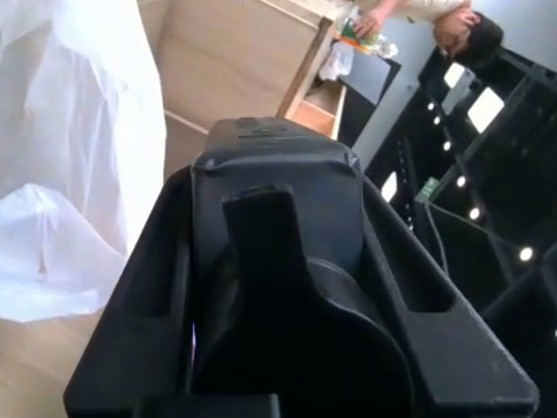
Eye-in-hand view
Estimate depth: the bag located at (26, 139). In mm, please.
Close to 457 mm.
Camera distance of pixel (182, 68)? In mm, please.
It's 780 mm away.
